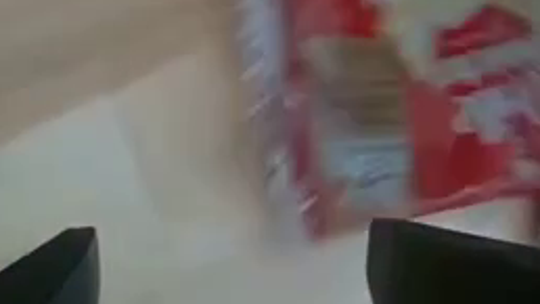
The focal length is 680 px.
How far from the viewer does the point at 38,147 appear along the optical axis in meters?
0.12

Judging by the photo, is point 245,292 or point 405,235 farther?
point 245,292

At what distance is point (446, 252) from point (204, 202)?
0.255 ft

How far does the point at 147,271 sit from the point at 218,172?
0.100 feet

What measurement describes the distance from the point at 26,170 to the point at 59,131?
11 millimetres

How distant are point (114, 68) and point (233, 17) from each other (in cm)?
4.0

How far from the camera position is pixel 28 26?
0.12 m

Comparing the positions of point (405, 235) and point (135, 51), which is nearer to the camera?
point (405, 235)

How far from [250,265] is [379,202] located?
0.05 m

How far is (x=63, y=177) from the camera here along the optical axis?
0.13 m

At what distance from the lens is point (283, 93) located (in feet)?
0.58

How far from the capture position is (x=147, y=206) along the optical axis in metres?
0.14

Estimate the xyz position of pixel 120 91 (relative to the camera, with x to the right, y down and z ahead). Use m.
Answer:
(-0.032, -0.013, 0.140)

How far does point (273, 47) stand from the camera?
0.574ft

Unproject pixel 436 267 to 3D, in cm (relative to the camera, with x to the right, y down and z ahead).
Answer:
(2.0, 1.4, 8.6)

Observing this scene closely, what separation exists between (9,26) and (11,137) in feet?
0.07

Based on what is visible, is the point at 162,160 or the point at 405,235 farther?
the point at 162,160

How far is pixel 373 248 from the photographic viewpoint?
10.8cm

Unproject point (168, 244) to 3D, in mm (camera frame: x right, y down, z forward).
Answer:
(-23, 20, 147)

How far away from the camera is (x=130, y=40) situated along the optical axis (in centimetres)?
14.2

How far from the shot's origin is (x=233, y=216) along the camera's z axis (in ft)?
0.54
